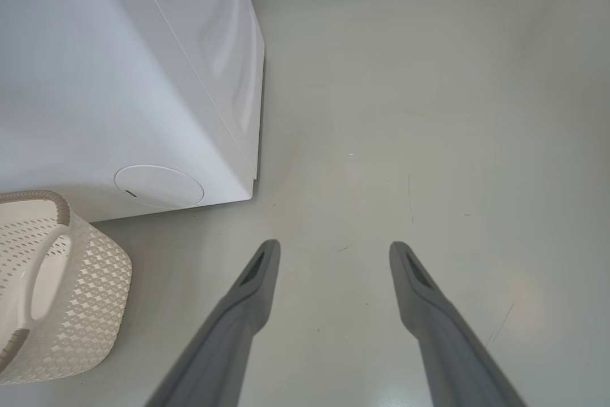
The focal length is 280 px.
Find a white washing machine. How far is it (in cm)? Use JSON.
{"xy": [113, 83], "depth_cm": 23.1}
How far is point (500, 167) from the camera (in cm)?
39.5
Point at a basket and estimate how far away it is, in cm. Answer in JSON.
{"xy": [48, 269], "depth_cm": 27.0}
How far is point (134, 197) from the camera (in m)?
0.379
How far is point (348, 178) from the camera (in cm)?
42.7
